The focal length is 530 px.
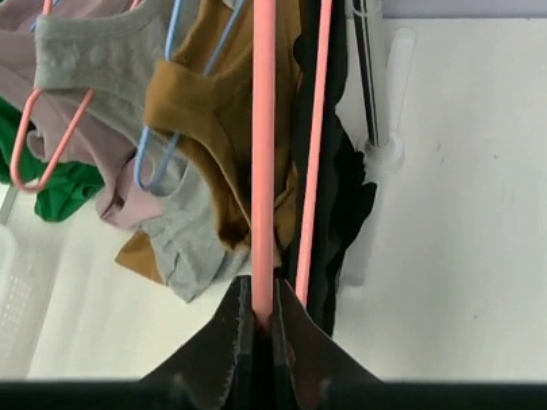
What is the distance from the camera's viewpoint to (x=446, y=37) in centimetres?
71.9

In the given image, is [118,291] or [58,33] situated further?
[118,291]

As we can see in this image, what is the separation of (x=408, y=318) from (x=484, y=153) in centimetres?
22.5

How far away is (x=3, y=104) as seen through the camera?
0.510 metres

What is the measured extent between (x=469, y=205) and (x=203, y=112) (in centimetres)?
38.1

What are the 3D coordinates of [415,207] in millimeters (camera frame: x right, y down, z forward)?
(168, 3, 627)

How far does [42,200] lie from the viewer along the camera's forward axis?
701 millimetres

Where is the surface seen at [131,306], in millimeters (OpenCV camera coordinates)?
(-173, 125, 641)

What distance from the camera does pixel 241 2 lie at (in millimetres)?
406

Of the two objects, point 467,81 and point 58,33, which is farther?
point 467,81

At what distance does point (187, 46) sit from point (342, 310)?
0.346m

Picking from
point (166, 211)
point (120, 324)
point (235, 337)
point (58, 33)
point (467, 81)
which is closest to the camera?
point (235, 337)

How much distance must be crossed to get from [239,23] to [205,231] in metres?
0.247

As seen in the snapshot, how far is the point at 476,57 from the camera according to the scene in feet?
2.288

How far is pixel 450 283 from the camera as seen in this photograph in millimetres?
583

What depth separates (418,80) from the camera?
27.53 inches

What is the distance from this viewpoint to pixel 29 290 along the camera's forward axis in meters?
0.657
